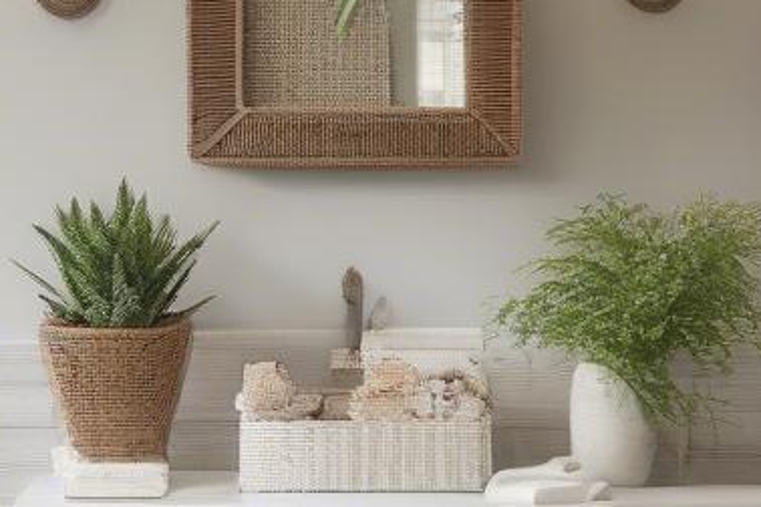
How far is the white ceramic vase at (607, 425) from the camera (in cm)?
280.9
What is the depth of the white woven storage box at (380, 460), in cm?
271.5
